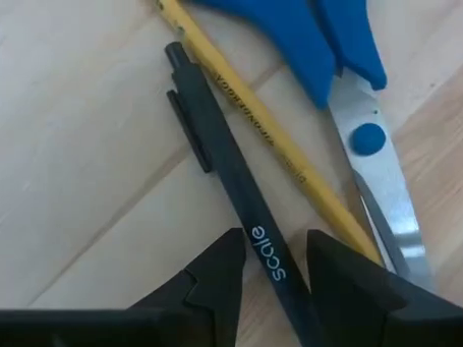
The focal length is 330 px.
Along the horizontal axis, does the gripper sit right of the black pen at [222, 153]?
yes
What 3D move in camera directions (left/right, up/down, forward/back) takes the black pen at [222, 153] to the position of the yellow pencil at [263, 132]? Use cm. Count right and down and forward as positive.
1.3, -0.7, 0.5
